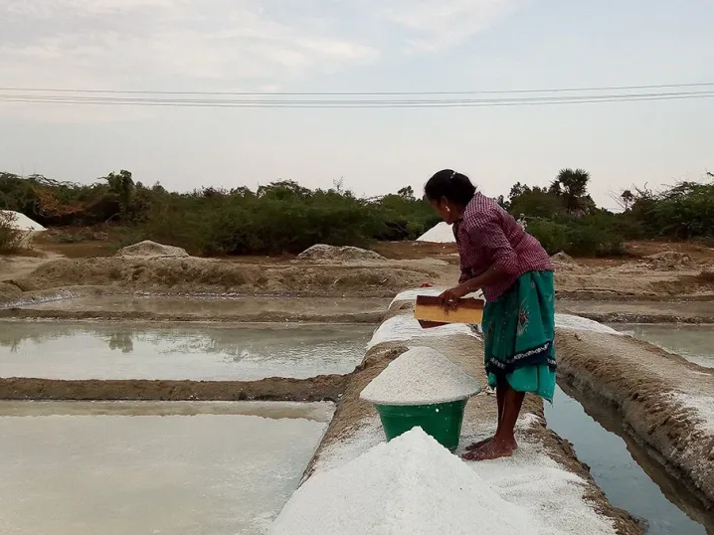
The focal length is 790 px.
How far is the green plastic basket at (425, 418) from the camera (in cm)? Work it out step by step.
Opposite edges: (375, 407), (467, 401)
Actual size ≈ 32.6 cm
Apparent size = √((467 - 375)² + (407 - 401)²) = 92 px
Depth = focal length · actual size / apparent size = 790 · 32.6 / 92 = 279.9 cm
